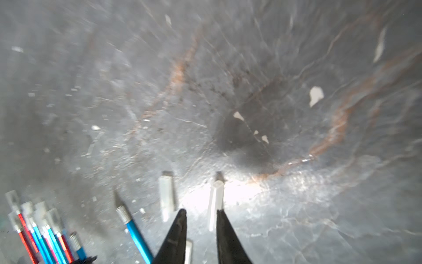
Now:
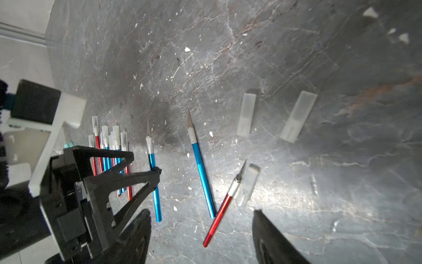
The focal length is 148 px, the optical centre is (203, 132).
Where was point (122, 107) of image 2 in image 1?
[42, 181]
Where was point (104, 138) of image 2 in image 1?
[29, 217]
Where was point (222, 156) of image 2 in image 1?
[158, 231]
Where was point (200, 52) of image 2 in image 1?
[110, 131]
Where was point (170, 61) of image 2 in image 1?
[81, 138]
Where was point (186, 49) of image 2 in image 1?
[94, 127]
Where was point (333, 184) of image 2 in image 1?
[249, 251]
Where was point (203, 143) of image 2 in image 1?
[138, 220]
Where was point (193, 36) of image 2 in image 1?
[98, 115]
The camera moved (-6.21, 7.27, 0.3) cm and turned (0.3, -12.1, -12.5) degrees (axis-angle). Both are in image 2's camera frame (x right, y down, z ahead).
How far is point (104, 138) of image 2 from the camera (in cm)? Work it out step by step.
In image 1: (29, 217)
Lens distortion: small, but non-square pixels can throw off triangulation
Depth ≈ 35.5 cm
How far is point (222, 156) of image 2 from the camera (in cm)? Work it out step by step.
In image 1: (158, 231)
Lens distortion: small, but non-square pixels can throw off triangulation
Depth ≈ 18.3 cm
